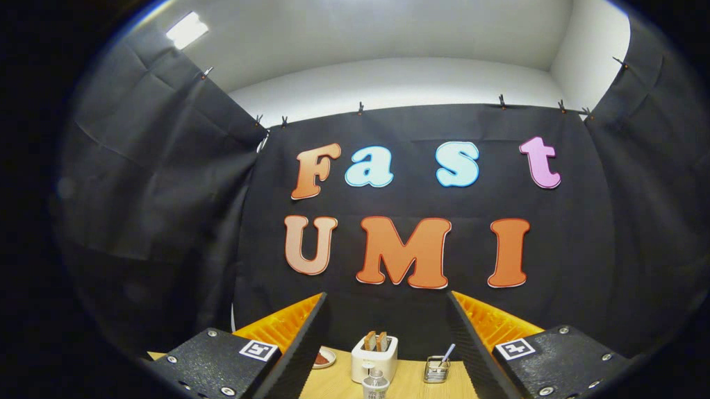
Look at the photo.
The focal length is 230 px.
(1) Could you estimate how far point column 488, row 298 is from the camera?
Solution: 0.606 meters
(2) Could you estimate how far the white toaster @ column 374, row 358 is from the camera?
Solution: 0.474 meters
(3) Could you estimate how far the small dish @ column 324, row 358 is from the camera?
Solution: 0.619 meters
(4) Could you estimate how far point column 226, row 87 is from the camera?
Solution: 2.610 meters
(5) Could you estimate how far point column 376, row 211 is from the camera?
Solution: 0.894 meters
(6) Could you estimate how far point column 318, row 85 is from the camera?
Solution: 2.147 meters
